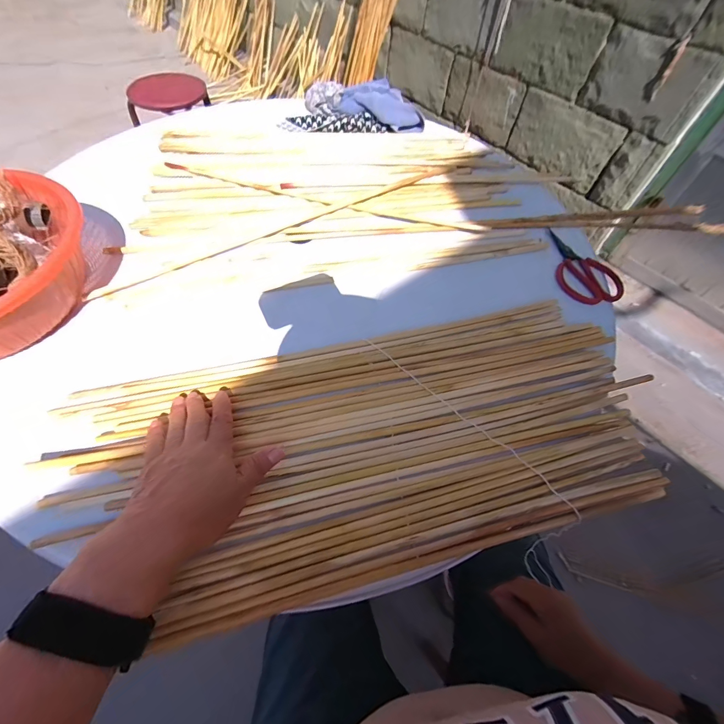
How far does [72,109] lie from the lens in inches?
62.86

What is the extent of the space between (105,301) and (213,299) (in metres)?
0.126

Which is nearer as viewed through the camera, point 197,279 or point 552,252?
point 197,279

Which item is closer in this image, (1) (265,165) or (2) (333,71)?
(1) (265,165)

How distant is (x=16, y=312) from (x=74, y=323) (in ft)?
0.220

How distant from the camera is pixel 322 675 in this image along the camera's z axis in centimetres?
39.5

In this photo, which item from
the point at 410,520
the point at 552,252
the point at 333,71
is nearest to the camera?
the point at 410,520

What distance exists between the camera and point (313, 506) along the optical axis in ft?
1.084

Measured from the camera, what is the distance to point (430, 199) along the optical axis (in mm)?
577

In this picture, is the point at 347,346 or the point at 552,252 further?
the point at 552,252

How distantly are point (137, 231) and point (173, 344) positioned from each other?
0.203 metres

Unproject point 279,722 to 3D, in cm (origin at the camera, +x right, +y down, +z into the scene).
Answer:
(-8.6, 37.7, 37.8)

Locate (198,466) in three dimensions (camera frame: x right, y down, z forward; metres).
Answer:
(-0.122, 0.078, 0.270)

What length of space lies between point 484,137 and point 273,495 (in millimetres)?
1475

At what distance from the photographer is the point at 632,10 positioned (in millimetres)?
887

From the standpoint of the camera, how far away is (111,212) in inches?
20.86

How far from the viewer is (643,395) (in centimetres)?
110.0

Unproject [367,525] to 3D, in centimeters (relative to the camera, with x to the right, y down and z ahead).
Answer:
(0.5, 14.6, 32.2)

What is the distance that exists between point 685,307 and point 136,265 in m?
1.497

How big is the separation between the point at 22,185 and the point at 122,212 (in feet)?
0.373

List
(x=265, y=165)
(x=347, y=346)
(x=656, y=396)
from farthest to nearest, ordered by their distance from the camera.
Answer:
(x=656, y=396), (x=265, y=165), (x=347, y=346)

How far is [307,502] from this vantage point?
332 mm

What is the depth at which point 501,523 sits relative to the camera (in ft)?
1.070
